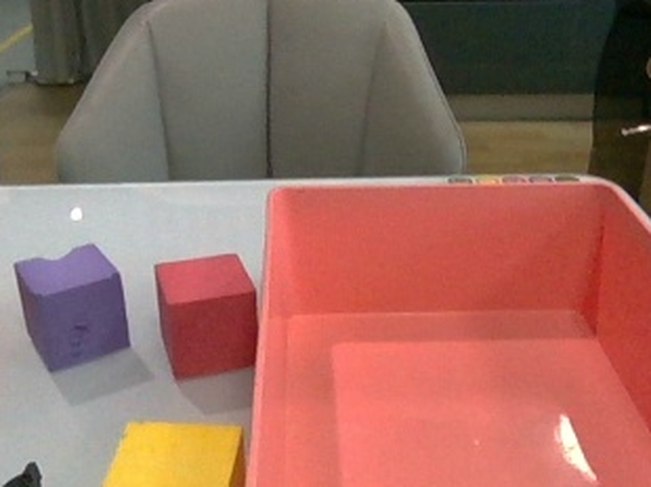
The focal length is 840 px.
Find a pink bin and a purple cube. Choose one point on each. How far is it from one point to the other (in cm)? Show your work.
Pink bin: at (511, 412), depth ≈ 52.6 cm
Purple cube: at (72, 299), depth ≈ 55.6 cm
Gap across the image ≈ 29.3 cm
Depth gap = 55.6 - 52.6 = 3.0 cm
Straight-line distance = sqrt(gap across the image^2 + depth gap^2) = sqrt(29.3^2 + 3.0^2) = 29.5 cm
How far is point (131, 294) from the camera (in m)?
0.670
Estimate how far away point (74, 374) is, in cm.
57.8
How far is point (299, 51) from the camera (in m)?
1.019
